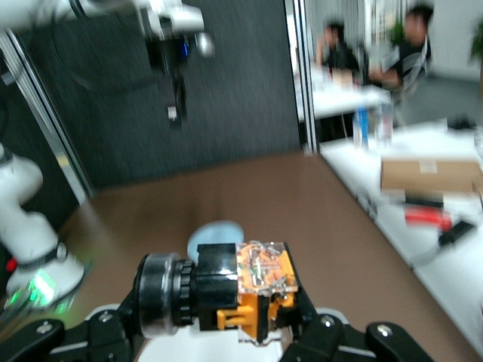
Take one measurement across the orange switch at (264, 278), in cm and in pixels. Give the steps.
Actual span: about 4.2 cm
Edges: (247, 335), (275, 243)
Apparent span = sqrt((275 - 247)^2 + (335 - 243)^2) = 96 px
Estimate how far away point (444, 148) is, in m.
1.221
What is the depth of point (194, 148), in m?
1.490
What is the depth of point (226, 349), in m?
0.466
